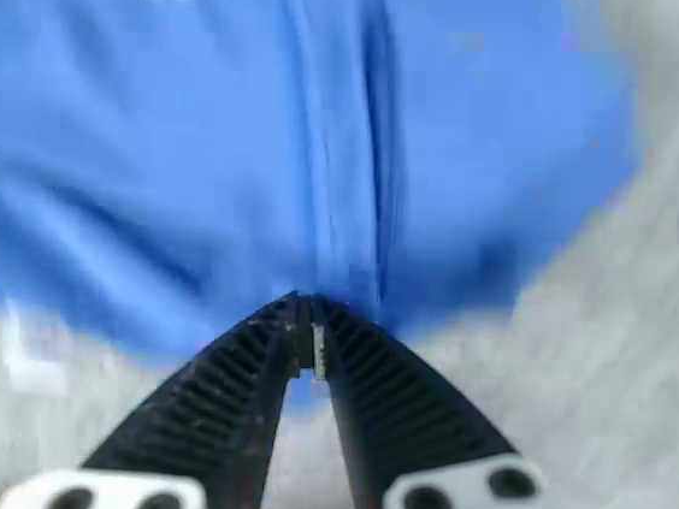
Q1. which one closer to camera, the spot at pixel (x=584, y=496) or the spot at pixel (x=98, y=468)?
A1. the spot at pixel (x=98, y=468)

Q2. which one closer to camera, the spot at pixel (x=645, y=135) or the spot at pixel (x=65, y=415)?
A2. the spot at pixel (x=645, y=135)

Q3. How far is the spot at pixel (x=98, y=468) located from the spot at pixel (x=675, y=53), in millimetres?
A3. around 151 mm

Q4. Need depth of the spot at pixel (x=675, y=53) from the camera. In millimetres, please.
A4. around 132 mm

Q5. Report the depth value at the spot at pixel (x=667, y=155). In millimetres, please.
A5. around 145 mm

